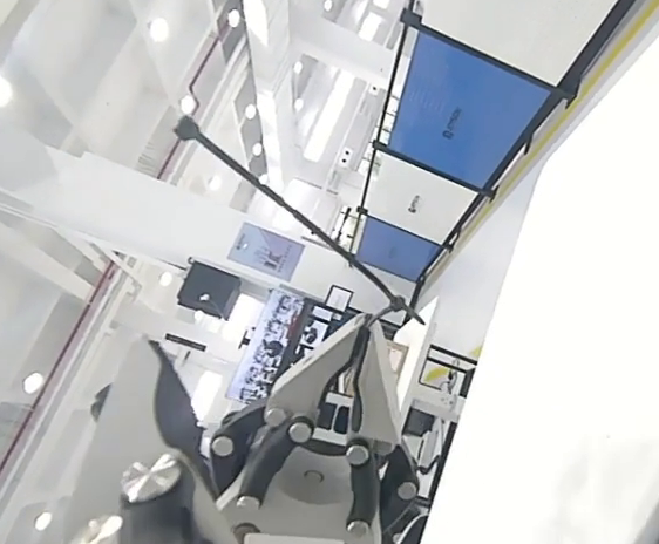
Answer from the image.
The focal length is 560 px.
[request] For this image, determine the depth of the point at (212,96). (in feet)
[reply] approximately 23.7 feet
[request] Range to the point at (106,277)? (in feet)
[reply] approximately 23.3 feet
[request] is the point at (460,39) nearer to camera compared to the point at (129,197)
[reply] yes
[request] Along the viewing direction, how far away is the point at (477,216)? (in feet)
[reply] approximately 13.5 feet
[request] From where this photo was taken, how far away is the point at (67,176)? (in feet)
[reply] approximately 16.4 feet
[request] Please report the distance between the lens and the point at (469,206). (in feet)
[reply] approximately 13.7 feet
[request] Measure how far the point at (67,176) and the point at (106,277) are from each other. (in feet)
[reply] approximately 7.6 feet
[request] What's the distance between the point at (212,96) and the point at (469,206)? (in feet)
[reply] approximately 14.0 feet
